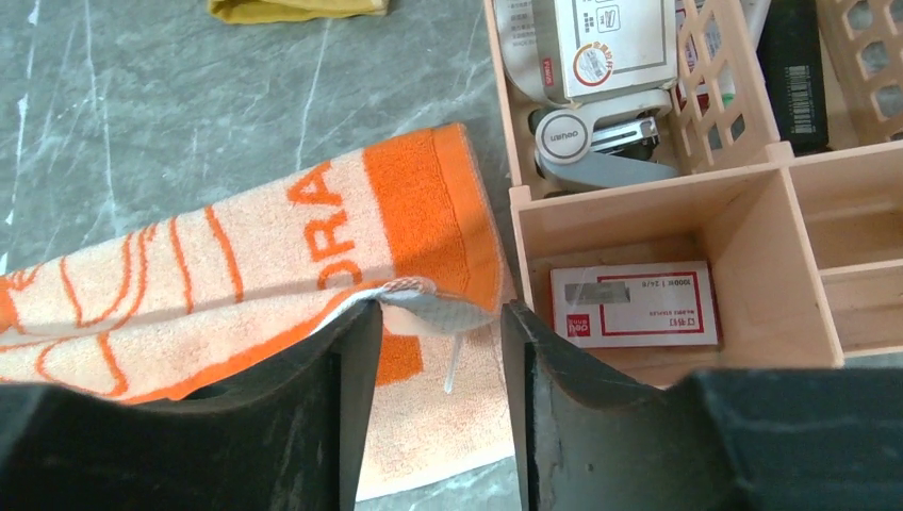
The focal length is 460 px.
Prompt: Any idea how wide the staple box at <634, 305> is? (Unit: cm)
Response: Just about 3.6 centimeters.

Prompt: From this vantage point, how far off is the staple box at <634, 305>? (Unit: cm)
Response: Roughly 20.4 centimeters.

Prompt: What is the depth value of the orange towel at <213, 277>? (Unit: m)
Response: The depth is 0.254 meters.

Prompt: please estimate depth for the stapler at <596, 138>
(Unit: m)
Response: Around 0.216 meters.

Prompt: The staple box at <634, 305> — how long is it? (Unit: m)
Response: Somewhere around 0.068 meters.

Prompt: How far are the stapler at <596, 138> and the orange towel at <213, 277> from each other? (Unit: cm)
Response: About 21.5 centimeters, straight-line.

